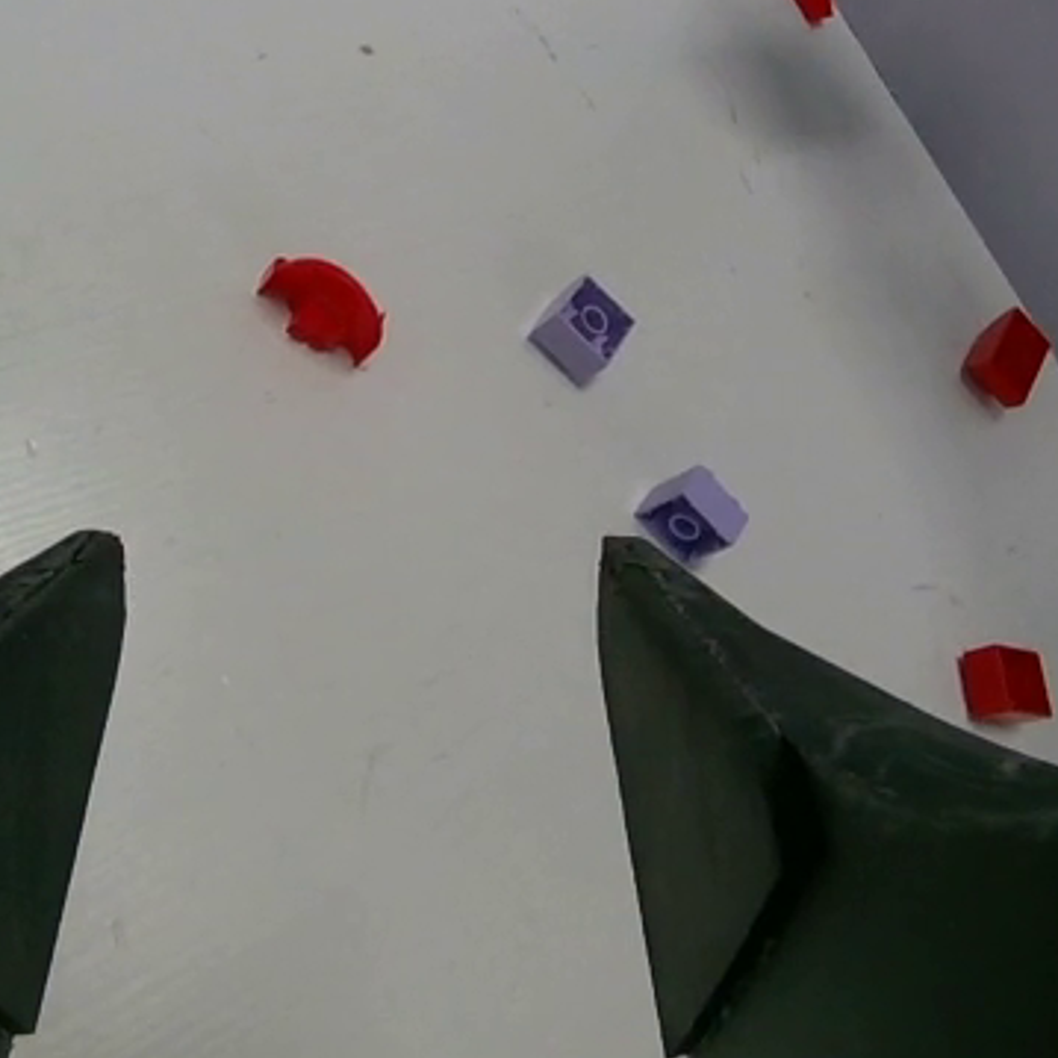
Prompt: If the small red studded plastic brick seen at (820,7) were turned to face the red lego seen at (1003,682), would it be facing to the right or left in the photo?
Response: Right

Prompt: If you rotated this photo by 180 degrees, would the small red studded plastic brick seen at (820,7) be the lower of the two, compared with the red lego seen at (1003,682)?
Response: Yes

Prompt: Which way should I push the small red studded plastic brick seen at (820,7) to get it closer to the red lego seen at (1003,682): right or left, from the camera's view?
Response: Right

